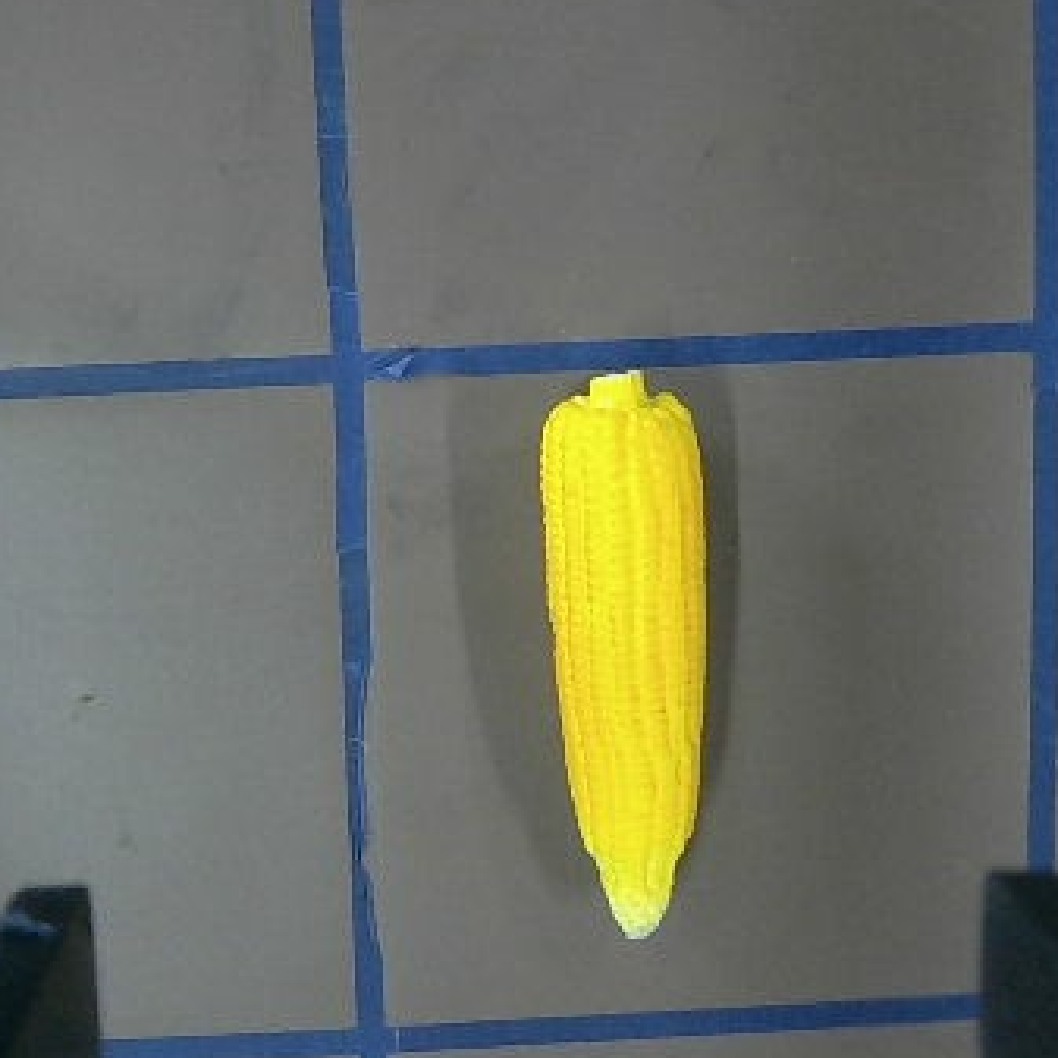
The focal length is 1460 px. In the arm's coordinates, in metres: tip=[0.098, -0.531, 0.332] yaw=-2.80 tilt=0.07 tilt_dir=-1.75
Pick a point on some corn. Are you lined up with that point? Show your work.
Corn: pixel (620, 453)
Going straight down, the gripper lands at: (434, 514)
Error right in the image ≈ 0.057 m
Error up in the image ≈ 0.023 m
Image right, in the arm's axes = (cos(yaw), sin(yaw)) = (cos(-2.80), sin(-2.80)) = (-0.942, -0.335)
Image up, in the arm's axes = (-sin(yaw), cos(yaw)) = (0.335, -0.942)
Move = error right × image right + error up × image up = 0.057 × (-0.942, -0.335) + 0.023 × (0.335, -0.942) = (-0.046, -0.041) m
Goal = tip + move = (0.098, -0.531) + (-0.046, -0.041) = (0.052, -0.572) m
Distance to move = √((-0.046)² + (-0.041)²) = 0.062 m
Lined up (within 0.02 m)? 0.062 ≥ 0.02, so no
